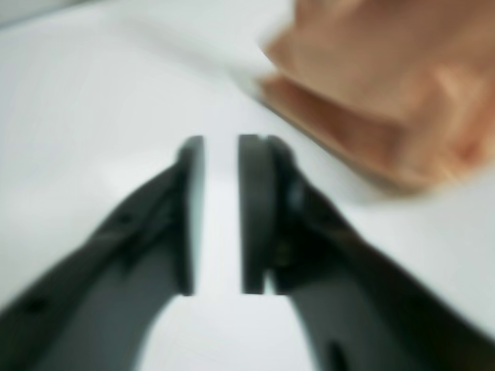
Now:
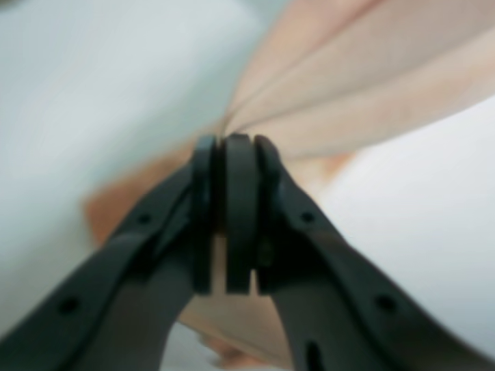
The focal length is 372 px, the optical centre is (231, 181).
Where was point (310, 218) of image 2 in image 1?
on the gripper
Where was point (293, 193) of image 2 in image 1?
on the gripper
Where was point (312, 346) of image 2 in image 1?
on the gripper
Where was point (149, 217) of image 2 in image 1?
on the gripper
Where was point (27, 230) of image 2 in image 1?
out of view
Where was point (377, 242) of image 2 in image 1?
out of view
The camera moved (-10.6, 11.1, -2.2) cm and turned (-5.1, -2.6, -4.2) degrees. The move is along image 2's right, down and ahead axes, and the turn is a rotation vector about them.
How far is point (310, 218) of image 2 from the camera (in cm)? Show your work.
Same point in image 1: it moves with the camera, so can't triangulate
Depth ≈ 8.8 cm
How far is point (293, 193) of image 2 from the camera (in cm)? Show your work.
Same point in image 1: it moves with the camera, so can't triangulate
Depth ≈ 9.5 cm
